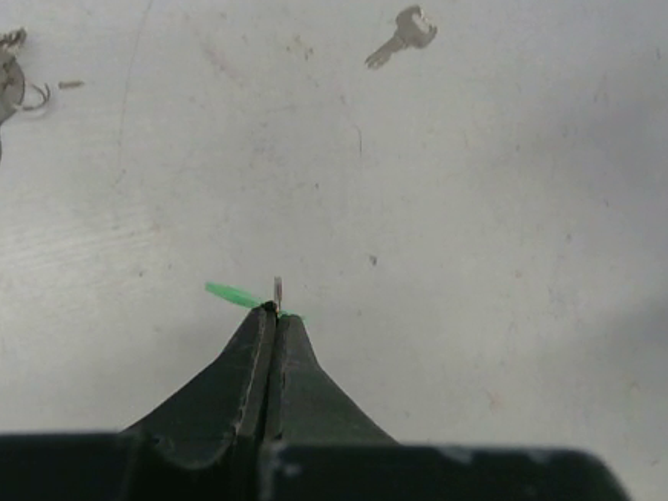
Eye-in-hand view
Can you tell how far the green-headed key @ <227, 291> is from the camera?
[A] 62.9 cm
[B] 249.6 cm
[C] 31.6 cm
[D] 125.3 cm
C
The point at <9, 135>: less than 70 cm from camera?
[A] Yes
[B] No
A
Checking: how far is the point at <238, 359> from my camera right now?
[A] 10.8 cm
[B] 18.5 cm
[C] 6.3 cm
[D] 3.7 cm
A
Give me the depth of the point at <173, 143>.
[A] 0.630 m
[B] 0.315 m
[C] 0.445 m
B
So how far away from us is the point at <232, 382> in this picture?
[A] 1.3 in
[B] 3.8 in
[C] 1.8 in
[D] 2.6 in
B
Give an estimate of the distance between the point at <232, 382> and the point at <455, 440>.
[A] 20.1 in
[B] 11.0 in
B
